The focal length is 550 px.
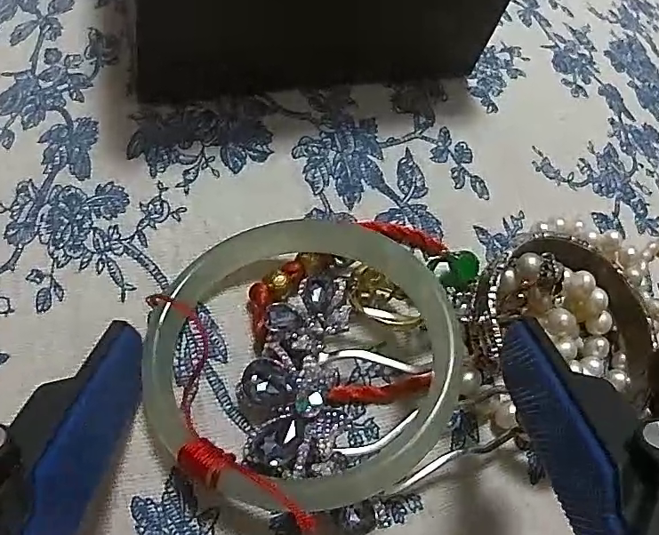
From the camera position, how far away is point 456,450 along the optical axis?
0.132 metres

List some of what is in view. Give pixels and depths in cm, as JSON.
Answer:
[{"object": "pearls", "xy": [584, 315], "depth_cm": 13.6}, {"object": "crystal brooch", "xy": [300, 404], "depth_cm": 11.7}, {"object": "black box", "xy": [317, 4], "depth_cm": 14.5}]

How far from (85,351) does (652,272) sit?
187 millimetres

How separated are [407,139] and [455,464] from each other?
10.5 centimetres

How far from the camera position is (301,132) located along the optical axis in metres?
0.170

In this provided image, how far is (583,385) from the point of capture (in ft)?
0.290

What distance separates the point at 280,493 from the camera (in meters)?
0.100

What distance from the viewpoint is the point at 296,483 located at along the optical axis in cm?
10.1

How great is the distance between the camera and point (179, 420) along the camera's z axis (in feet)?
0.376

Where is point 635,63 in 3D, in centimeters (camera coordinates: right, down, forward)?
(16.9, -10.5, 25.0)

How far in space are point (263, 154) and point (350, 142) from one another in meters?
0.029

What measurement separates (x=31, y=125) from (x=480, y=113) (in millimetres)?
158

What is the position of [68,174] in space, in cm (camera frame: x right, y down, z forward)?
(-7.5, -2.5, 14.3)

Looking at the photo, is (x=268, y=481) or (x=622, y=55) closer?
(x=268, y=481)

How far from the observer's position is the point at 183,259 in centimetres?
14.0

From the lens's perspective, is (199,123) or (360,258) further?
(199,123)

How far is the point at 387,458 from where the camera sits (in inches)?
4.11
